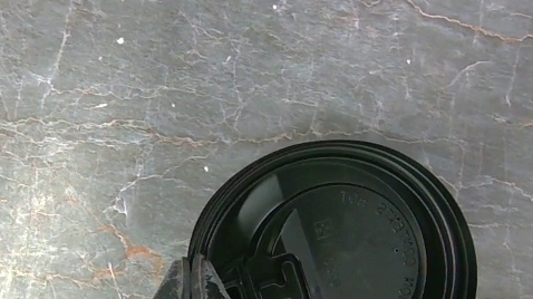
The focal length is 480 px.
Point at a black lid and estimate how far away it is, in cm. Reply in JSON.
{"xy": [332, 237], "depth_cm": 16.9}
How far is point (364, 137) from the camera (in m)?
0.197
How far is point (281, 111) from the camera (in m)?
0.197
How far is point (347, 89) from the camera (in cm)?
19.6
